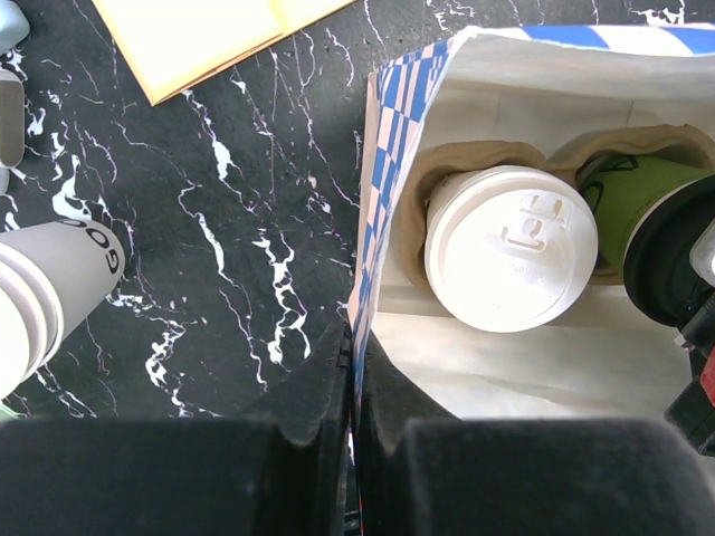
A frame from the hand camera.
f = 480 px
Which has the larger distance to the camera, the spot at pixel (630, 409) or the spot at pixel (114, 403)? The spot at pixel (114, 403)
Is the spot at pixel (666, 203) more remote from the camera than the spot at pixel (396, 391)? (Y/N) Y
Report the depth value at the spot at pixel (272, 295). About 391 mm
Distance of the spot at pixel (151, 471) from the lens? About 31 mm
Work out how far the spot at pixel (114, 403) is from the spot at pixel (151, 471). About 458 mm
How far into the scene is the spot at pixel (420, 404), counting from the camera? About 83 mm
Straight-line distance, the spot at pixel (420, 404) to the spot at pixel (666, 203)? About 226 mm
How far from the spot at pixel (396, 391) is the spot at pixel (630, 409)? About 242 mm
